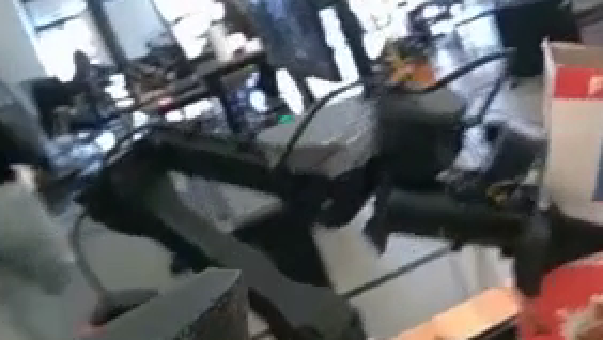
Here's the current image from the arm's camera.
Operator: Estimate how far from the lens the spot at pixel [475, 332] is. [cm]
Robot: 85.4 centimeters
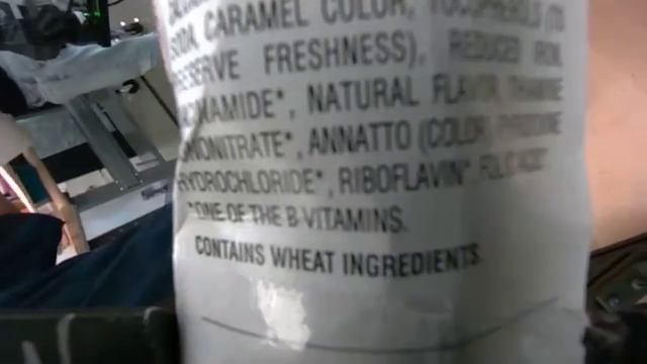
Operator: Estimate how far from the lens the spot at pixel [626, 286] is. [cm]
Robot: 24.7 centimeters
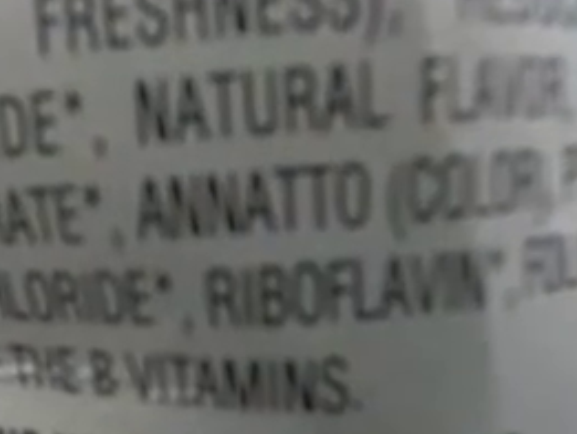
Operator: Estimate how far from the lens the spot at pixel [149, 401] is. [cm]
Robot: 4.9 centimeters
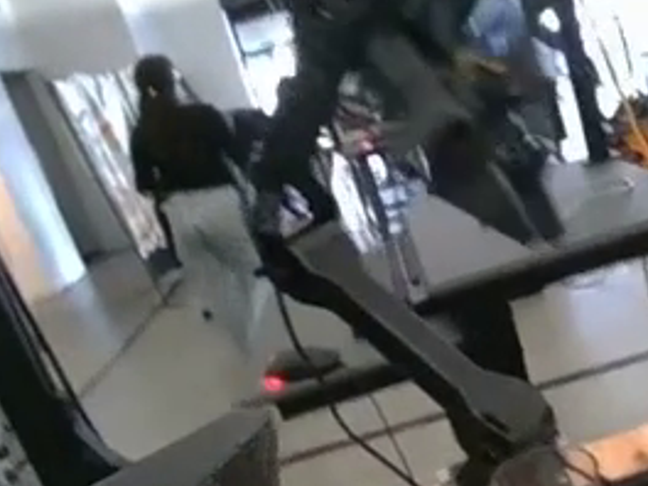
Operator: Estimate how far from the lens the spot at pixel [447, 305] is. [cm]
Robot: 113.8 centimeters
